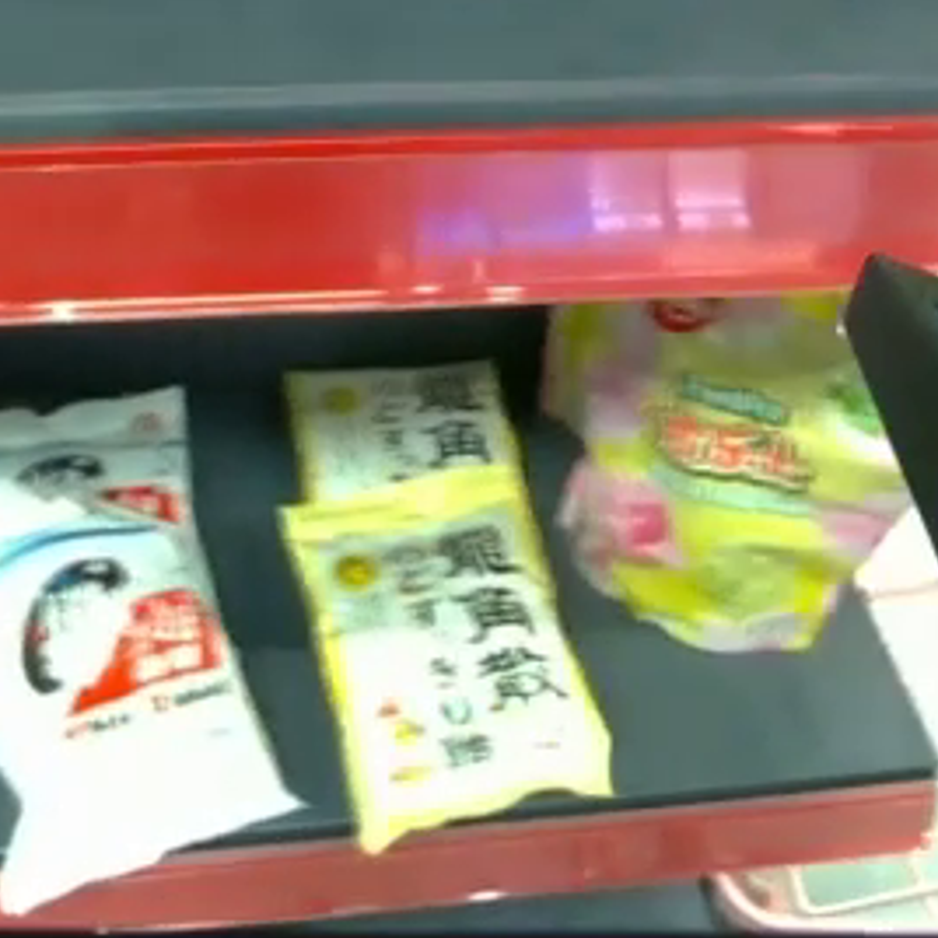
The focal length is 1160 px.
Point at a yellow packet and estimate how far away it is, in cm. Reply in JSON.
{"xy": [467, 719], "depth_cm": 55.8}
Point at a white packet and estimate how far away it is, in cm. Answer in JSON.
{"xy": [110, 705], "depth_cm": 54.0}
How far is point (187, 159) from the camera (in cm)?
23.9
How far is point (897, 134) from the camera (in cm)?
24.9
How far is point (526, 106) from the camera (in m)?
0.247
